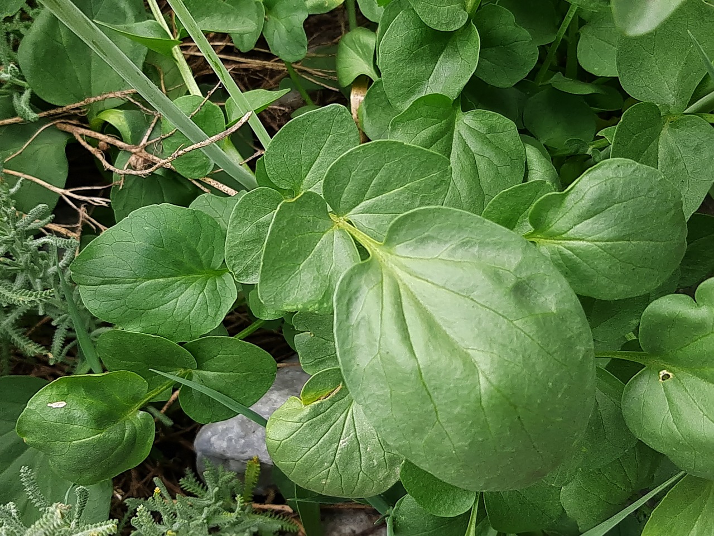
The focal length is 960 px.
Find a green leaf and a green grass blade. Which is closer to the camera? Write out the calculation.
Green leaf: at (463, 355), depth ≈ 21.8 cm
Green grass blade: at (216, 397), depth ≈ 29.0 cm
Comparison: 21.8 < 29.0
Closer: green leaf
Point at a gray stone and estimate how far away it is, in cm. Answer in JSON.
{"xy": [246, 431], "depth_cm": 36.0}
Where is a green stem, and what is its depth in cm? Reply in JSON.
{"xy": [555, 44], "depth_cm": 32.1}
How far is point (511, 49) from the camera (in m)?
0.297
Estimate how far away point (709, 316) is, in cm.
25.1
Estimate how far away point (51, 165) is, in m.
0.352
